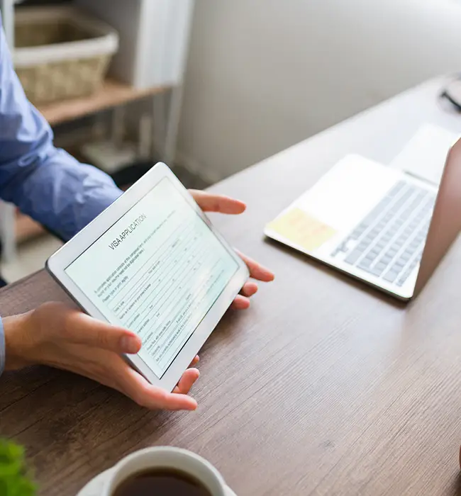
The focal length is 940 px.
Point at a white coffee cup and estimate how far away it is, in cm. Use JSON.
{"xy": [167, 462], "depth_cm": 81.2}
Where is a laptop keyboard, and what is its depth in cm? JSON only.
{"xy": [391, 234], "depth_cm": 131.9}
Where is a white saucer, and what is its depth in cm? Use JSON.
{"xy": [101, 480], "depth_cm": 86.5}
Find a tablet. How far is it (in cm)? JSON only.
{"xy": [152, 273], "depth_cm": 100.2}
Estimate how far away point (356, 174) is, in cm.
146.9
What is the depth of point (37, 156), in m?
1.334
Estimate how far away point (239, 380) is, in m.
1.020
